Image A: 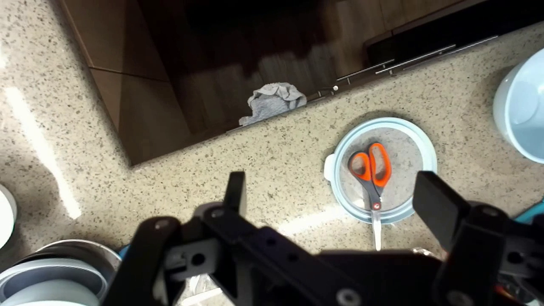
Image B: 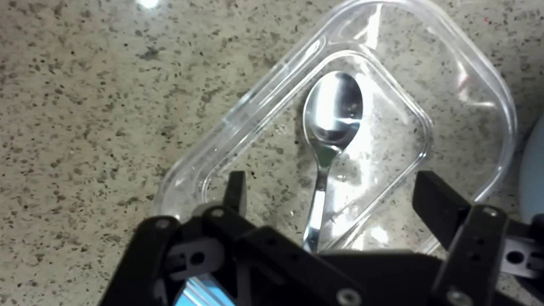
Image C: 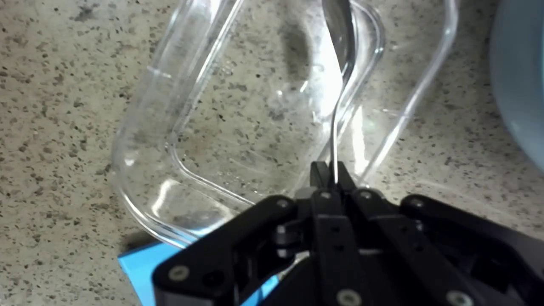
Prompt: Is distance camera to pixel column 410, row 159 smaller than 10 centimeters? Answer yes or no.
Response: No

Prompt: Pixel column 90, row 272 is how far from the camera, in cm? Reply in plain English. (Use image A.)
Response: The scene depth at pixel column 90, row 272 is 45.4 centimeters.

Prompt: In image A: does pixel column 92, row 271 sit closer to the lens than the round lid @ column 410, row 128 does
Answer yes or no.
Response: Yes

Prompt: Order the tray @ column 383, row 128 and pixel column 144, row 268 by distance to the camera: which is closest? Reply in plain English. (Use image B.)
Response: The tray @ column 383, row 128 and pixel column 144, row 268 differ in depth, and the closer of them is pixel column 144, row 268.

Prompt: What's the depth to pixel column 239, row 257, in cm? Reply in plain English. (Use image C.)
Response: Along the camera's viewing axis, pixel column 239, row 257 is 9.5 centimeters out.

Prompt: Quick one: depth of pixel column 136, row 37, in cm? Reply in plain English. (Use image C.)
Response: From where the picture was taken, pixel column 136, row 37 is about 20.1 centimeters away.

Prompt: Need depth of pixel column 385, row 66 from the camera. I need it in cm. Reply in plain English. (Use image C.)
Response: The z-distance from the camera to pixel column 385, row 66 is 21.6 centimeters.

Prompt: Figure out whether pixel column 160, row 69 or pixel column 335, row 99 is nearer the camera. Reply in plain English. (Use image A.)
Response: Comparing pixel column 335, row 99 and pixel column 160, row 69, the smaller distance from the camera belongs to pixel column 335, row 99.

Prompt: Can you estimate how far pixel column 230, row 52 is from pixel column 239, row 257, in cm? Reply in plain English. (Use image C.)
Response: The actual distance between pixel column 239, row 257 and pixel column 230, row 52 is close to 15.0 centimeters.

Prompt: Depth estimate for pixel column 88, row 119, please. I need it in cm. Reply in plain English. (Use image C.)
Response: As far as I can tell, pixel column 88, row 119 is 20.8 centimeters from the camera.

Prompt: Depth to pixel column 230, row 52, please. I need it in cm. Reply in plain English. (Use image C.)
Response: The distance from the camera to pixel column 230, row 52 is 20.7 centimeters.

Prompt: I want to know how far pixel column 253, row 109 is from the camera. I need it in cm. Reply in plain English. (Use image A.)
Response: The range from the camera to pixel column 253, row 109 is 60.0 centimeters.

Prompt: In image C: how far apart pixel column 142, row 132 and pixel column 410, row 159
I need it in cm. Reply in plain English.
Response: In the real scene, pixel column 142, row 132 and pixel column 410, row 159 are separated by 19.2 centimeters, point to point.

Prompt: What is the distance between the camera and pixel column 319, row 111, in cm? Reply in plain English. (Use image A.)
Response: Measured from the camera, pixel column 319, row 111 is 51.7 centimeters away.

